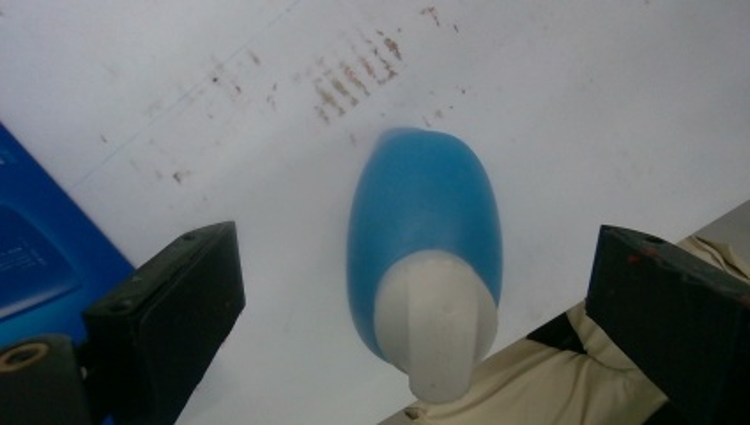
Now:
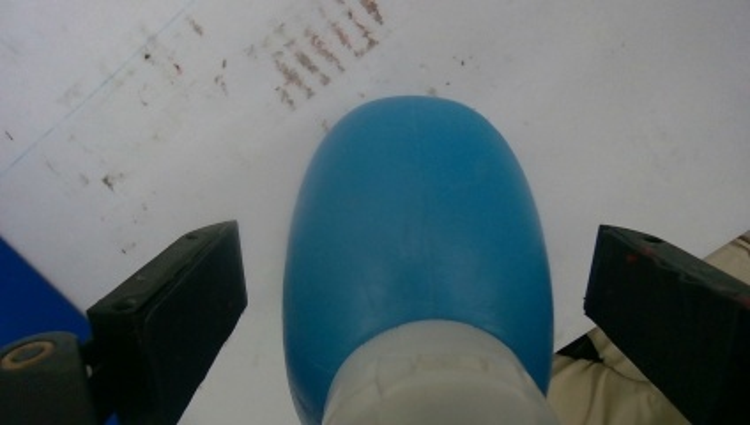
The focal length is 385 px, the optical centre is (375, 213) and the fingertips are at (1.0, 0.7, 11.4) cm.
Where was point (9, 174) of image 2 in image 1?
[100, 169]
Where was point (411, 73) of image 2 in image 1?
[422, 98]
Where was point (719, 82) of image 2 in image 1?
[668, 111]
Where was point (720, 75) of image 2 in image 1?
[670, 105]
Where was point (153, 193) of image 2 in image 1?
[212, 188]
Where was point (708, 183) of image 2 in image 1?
[662, 192]
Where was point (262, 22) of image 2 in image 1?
[306, 55]
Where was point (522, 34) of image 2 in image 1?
[511, 69]
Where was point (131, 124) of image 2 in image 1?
[199, 133]
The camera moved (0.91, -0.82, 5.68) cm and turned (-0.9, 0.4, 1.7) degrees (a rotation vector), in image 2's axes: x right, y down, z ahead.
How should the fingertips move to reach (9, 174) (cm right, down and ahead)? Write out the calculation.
Same point in image 1: (100, 169)
Lens distortion: small
Without the rotation = (100, 169) rotated by (0.9, -0.4, -1.7) degrees = (94, 171)
Parallax in x = 94 - 9 = 85 px
Pixels from centre = 94 - 375 = -281 px
Depth = (focal length * move right - pixels from centre * move ahead) / parallax = (385 * 0.91 - (-281) * 5.68) / 85 = (350.35 - (-1596.08)) / 85 = 1946.43 / 85 = 22.9 cm
Right of the camera = (x - centre x) * depth / focal length = (9 - 375) * 22.9 / 385 = -21.8 cm
Down from the camera = (y - centre y) * depth / focal length = (174 - 213) * 22.9 / 385 = -2.3 cm
From the fingertips = (right, down, depth) - fingertips = (-21.8, -2.3, 22.9) - (1.0, 0.7, 11.4) = (-22.8, -3.0, 11.5) cm
Would closing now pinch that exact spot? no
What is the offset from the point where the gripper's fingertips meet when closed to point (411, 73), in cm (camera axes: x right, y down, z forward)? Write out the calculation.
Same point in image 1: (422, 98)
Lens distortion: small
Without the rotation = (422, 98) rotated by (0.9, -0.4, -1.7) degrees = (416, 90)
Parallax in y = 90 - 73 = 17 px
Pixels from centre = 90 - 213 = -123 px
Depth = (focal length * move down - pixels from centre * move ahead) / parallax = (385 * (-0.82) - (-123) * 5.68) / 17 = (-315.7 - (-698.64)) / 17 = 382.94 / 17 = 22.5 cm
Right of the camera = (x - centre x) * depth / focal length = (411 - 375) * 22.5 / 385 = 2.1 cm
Down from the camera = (y - centre y) * depth / focal length = (73 - 213) * 22.5 / 385 = -8.2 cm
From the fingertips = (right, down, depth) - fingertips = (2.1, -8.2, 22.5) - (1.0, 0.7, 11.4) = (1.1, -8.9, 11.1) cm
Would closing now pinch that exact spot? no
